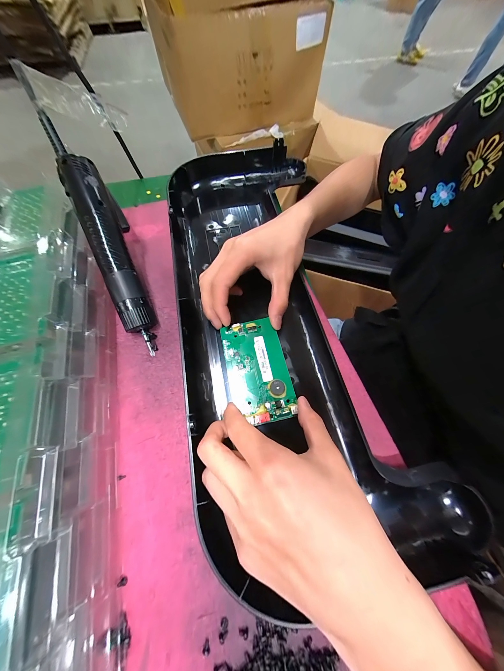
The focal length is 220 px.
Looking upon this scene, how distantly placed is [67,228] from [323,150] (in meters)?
1.004

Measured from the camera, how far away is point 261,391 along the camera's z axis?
0.215m

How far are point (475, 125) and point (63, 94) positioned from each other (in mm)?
405

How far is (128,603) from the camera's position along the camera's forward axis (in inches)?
6.49

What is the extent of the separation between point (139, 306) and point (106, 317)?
0.174ft

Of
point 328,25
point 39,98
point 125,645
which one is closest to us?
point 125,645

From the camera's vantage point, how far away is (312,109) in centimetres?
88.7

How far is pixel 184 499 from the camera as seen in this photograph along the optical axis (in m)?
0.189

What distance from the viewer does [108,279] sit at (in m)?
0.234

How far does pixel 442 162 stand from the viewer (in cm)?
22.7

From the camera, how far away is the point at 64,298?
21.6cm

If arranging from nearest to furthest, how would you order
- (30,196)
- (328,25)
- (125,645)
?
(125,645), (30,196), (328,25)

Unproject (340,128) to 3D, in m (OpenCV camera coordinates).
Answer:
(0.403, -0.938, 1.002)

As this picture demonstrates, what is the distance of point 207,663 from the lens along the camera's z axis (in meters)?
0.151

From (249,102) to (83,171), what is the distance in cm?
88.2

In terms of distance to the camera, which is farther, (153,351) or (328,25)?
(328,25)

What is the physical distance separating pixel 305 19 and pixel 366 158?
2.633ft

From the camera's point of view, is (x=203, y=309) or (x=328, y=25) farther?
(x=328, y=25)

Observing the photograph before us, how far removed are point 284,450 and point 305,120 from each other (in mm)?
1251

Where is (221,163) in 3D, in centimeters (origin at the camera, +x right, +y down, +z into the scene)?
(-4.7, -26.6, 34.3)

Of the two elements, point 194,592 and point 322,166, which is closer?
point 194,592

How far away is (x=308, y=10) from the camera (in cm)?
67.1

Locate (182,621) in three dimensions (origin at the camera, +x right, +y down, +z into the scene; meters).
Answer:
(-0.050, 0.206, 0.159)
